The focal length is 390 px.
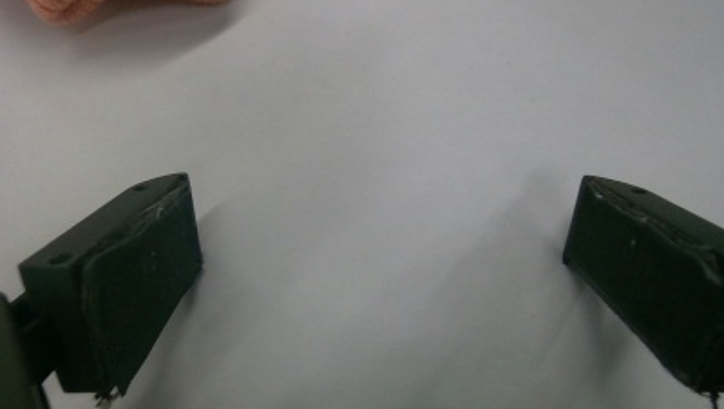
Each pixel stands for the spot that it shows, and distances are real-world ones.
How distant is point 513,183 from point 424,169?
25mm

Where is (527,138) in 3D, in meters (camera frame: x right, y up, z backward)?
(0.048, 0.019, -0.115)

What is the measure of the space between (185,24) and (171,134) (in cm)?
4.2

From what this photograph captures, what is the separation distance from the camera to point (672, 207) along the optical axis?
7.3cm

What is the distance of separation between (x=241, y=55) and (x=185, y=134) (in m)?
0.03

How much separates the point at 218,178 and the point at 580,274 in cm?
9.1

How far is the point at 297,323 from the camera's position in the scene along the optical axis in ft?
0.30

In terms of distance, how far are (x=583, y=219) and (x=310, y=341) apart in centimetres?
6.5

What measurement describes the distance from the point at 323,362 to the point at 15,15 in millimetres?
146

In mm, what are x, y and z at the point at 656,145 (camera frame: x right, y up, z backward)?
(86, 17, -115)

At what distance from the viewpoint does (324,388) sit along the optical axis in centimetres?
8.6

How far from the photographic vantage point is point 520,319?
0.09 metres

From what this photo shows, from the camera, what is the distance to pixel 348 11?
0.13m

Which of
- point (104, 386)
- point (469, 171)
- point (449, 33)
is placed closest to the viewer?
point (104, 386)

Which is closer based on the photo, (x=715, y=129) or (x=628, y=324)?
(x=628, y=324)

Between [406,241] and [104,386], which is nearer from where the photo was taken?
[104,386]

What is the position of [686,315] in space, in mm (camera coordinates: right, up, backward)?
(52, -18, -63)

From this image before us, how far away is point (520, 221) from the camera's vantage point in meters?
0.10

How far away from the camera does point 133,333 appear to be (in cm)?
6.3

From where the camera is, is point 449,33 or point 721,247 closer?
point 721,247

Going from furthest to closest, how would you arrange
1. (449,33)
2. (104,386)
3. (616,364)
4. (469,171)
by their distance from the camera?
(449,33) > (469,171) > (616,364) > (104,386)

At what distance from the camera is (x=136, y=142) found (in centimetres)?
10.8

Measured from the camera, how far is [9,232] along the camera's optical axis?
0.10 m
